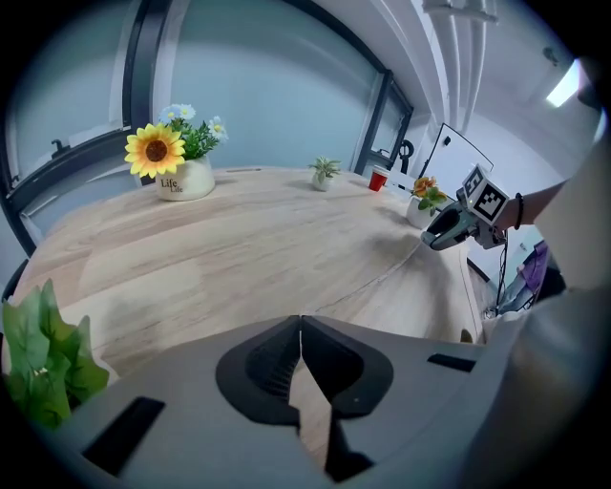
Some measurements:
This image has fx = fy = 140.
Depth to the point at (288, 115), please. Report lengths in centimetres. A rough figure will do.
68 cm
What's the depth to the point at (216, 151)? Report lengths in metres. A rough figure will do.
0.60 m
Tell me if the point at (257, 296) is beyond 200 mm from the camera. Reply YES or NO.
NO
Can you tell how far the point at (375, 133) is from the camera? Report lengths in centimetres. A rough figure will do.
110 cm
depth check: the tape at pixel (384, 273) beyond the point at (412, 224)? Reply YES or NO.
NO
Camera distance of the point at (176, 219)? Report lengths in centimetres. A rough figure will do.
19 cm
